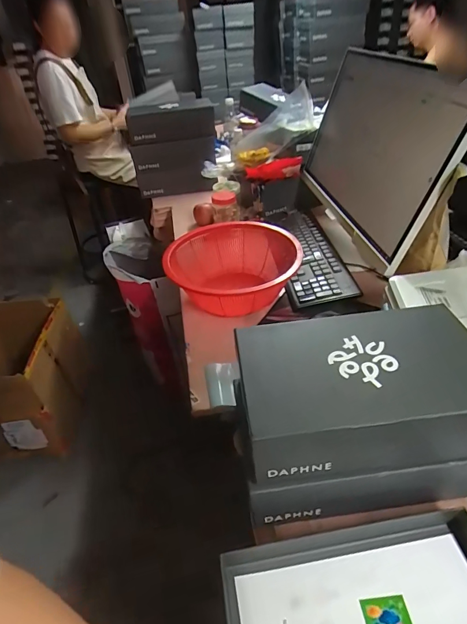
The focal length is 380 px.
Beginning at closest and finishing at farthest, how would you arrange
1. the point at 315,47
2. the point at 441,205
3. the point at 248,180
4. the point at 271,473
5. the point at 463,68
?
the point at 271,473, the point at 441,205, the point at 248,180, the point at 463,68, the point at 315,47

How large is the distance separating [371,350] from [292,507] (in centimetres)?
21.8

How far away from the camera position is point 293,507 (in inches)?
18.67

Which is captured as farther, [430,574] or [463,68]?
[463,68]

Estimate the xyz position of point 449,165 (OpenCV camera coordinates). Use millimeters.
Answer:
(347, -234, 610)

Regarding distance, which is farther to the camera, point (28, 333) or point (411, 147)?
point (28, 333)

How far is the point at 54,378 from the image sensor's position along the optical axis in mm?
1415

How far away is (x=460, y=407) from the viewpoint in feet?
1.30

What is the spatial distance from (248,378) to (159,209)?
101.3 cm

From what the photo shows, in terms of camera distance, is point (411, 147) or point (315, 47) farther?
point (315, 47)

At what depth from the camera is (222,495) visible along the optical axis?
1.41 meters

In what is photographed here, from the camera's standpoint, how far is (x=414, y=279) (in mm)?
680

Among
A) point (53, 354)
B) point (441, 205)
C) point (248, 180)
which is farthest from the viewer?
point (53, 354)

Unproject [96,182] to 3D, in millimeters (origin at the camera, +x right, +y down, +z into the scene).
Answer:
(-704, -668, 1955)

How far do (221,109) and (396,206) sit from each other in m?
1.40

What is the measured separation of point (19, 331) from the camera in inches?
56.86

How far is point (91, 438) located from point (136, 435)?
0.17 meters

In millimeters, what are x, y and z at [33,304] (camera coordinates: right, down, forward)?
(-759, -27, 1442)

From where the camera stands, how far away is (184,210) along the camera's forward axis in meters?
1.33

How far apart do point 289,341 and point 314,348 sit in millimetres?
35

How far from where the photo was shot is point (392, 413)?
0.40 metres

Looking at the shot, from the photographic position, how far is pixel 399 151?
1245mm

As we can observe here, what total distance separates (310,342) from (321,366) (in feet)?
0.14
